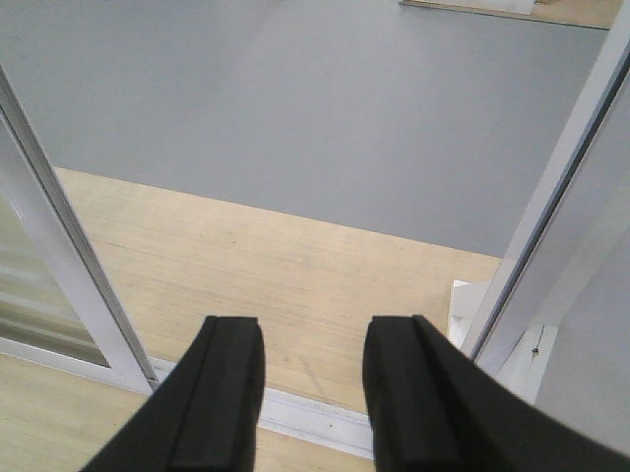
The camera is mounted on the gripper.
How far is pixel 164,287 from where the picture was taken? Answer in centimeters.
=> 127.6
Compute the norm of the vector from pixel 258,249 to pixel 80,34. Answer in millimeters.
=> 1538
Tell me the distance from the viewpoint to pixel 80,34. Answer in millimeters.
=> 2213
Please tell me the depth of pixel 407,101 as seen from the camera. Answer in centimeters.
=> 189.6
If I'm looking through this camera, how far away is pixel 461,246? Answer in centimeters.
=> 139.1
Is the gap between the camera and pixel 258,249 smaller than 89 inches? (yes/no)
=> Yes
